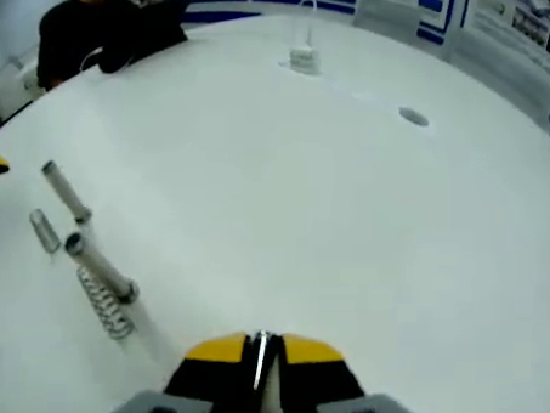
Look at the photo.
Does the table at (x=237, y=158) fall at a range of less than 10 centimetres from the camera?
No.
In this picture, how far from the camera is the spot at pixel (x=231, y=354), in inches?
3.2
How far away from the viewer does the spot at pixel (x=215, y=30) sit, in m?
0.573
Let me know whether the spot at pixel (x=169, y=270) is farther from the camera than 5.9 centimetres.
Yes.
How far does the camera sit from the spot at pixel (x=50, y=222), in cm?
15.8
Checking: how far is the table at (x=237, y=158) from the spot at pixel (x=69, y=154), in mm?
203
